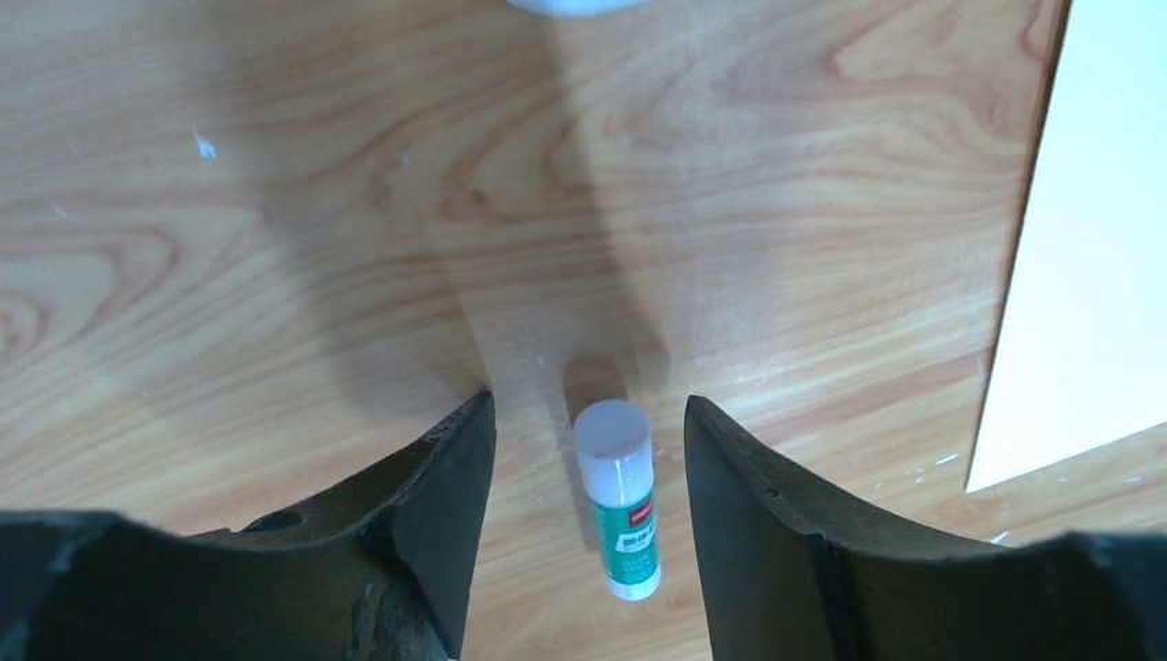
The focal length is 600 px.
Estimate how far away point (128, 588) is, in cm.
3.5
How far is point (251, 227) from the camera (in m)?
0.11
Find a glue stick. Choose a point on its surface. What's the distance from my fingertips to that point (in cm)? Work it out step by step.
Where the fingertips would meet: at (588, 405), depth ≈ 14.9 cm
Glue stick: at (614, 439), depth ≈ 15.0 cm
Ahead = object depth - fingertip depth = 15.0 - 14.9 = 0.1 cm
Right of the fingertips ≈ 0.6 cm
Down from the fingertips ≈ 0.9 cm
Straight-line distance = sqrt(ahead^2 + right^2 + down^2) = sqrt(0.1^2 + 0.6^2 + 0.9^2) = 1.1 cm
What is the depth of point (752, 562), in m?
0.09
